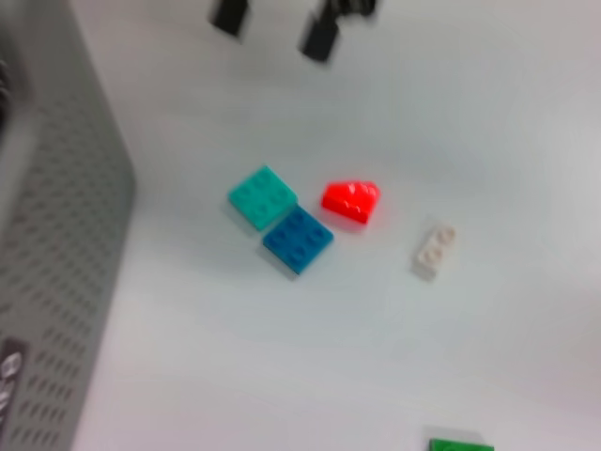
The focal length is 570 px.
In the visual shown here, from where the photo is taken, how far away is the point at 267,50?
1.367ft

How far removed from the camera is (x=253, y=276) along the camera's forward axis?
13.62 inches

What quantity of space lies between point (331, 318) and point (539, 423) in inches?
4.94

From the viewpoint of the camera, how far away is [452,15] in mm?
434

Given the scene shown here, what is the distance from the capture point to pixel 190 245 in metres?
0.354

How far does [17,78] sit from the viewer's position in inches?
7.41

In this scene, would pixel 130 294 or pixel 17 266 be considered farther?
pixel 130 294

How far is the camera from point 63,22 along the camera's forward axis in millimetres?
224

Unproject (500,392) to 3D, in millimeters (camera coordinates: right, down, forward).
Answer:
(115, 91, 321)

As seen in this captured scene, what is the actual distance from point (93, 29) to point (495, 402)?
0.367 metres

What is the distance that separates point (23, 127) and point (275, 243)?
6.86 inches

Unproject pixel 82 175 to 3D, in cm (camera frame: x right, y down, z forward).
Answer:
(-9.7, -2.5, 26.4)

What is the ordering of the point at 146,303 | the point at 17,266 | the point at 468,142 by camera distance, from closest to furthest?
the point at 17,266 < the point at 146,303 < the point at 468,142

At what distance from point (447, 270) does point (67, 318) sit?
21.6 cm

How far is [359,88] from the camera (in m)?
0.404

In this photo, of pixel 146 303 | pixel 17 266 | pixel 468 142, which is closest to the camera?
pixel 17 266

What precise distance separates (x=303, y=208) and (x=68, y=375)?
0.553 feet

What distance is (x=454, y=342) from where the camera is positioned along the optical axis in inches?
13.05

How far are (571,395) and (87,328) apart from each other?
0.863 ft

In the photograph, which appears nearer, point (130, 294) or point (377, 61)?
point (130, 294)

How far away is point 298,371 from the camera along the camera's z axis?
0.323m

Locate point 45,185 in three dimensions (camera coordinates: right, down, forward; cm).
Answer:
(-9.8, -1.7, 22.7)
